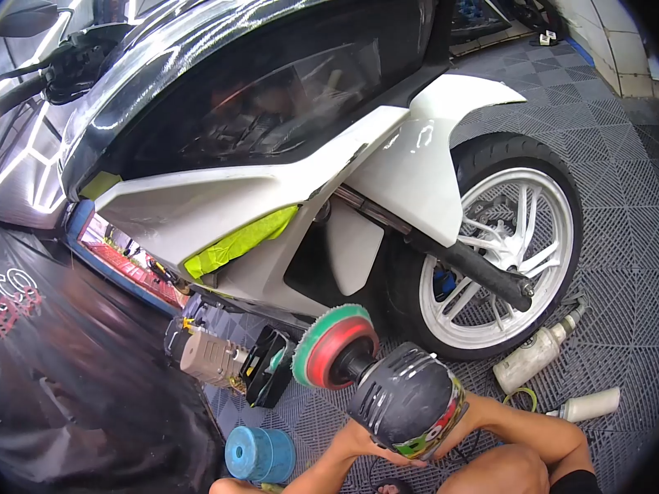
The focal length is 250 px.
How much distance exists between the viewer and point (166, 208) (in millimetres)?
164

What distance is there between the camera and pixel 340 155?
144 millimetres

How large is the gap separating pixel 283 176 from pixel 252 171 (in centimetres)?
1.9

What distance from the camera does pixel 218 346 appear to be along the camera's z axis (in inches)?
44.44

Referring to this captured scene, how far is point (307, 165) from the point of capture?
0.471 ft

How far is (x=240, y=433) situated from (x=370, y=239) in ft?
2.817

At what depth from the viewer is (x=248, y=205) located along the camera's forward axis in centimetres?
15.4

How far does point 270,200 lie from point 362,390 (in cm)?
13.5

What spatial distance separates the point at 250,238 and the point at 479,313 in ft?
2.208

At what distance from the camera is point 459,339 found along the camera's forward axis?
447mm

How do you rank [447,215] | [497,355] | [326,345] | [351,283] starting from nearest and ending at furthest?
[326,345]
[447,215]
[351,283]
[497,355]

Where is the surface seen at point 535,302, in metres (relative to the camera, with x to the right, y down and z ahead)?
(0.476, 0.128, 0.428)

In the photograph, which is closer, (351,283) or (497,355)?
(351,283)

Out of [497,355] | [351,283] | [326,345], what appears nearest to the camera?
[326,345]

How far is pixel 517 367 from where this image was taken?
378 millimetres

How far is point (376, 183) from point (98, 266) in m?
3.314

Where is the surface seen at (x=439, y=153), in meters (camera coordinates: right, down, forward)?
(0.124, -0.103, 0.250)

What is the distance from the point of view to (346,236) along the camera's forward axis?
346mm

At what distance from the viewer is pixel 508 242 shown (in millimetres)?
391

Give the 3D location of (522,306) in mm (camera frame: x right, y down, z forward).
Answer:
(337, 104, 336)

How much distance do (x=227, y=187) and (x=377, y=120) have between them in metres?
0.105

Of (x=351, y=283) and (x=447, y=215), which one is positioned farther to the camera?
(x=351, y=283)

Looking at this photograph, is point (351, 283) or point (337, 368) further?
point (351, 283)
